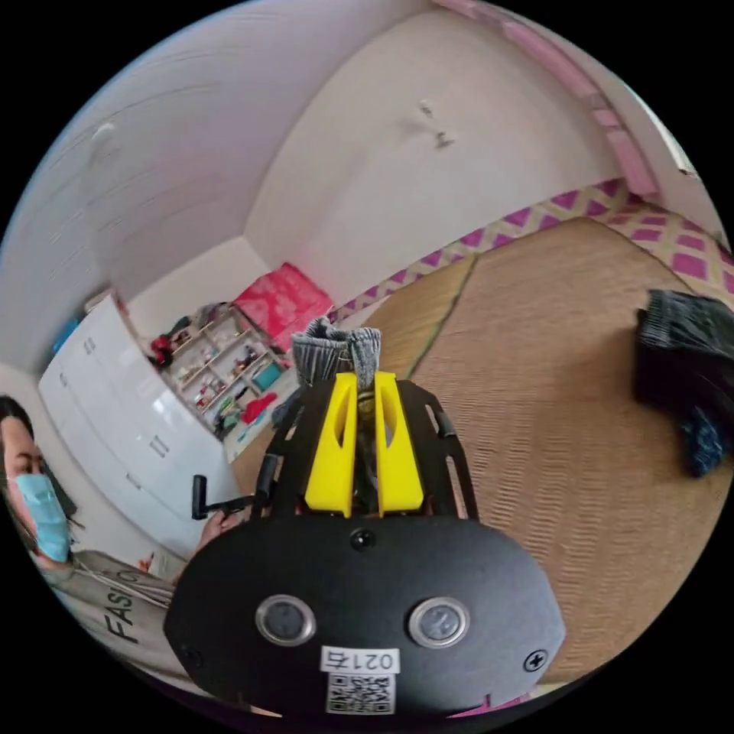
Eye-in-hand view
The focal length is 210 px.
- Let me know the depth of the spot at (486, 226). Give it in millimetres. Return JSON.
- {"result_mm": 1838}
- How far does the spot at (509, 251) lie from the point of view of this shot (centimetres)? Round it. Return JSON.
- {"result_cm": 155}
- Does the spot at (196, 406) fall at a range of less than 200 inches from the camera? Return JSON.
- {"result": true}
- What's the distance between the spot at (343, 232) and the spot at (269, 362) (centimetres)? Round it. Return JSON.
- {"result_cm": 265}
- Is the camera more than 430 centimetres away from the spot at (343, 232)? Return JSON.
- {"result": false}
